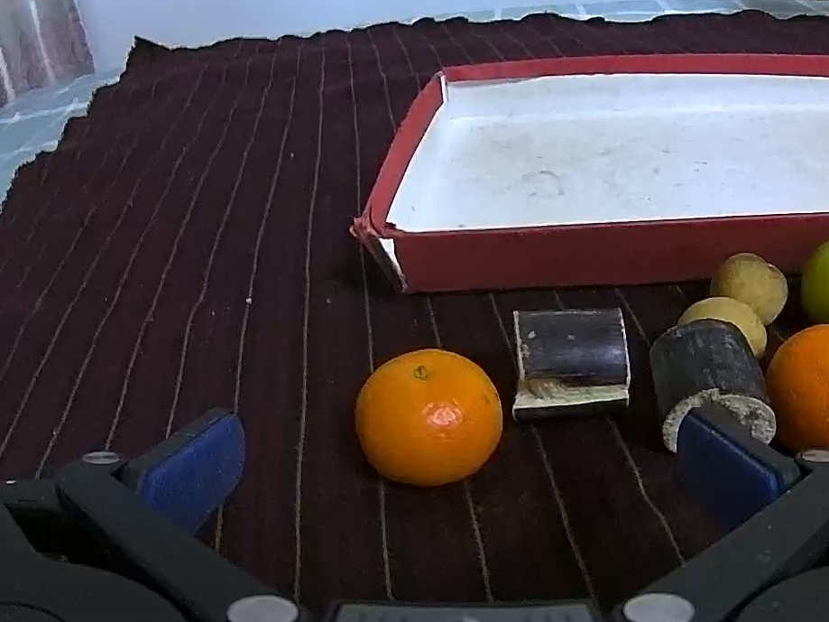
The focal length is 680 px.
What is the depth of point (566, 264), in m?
0.250
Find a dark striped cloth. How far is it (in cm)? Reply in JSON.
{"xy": [176, 264], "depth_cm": 30.9}
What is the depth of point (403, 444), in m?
0.175
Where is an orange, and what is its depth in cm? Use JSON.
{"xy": [426, 411], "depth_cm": 17.6}
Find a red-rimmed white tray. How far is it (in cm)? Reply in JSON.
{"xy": [592, 171], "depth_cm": 34.0}
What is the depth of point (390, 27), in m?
0.653
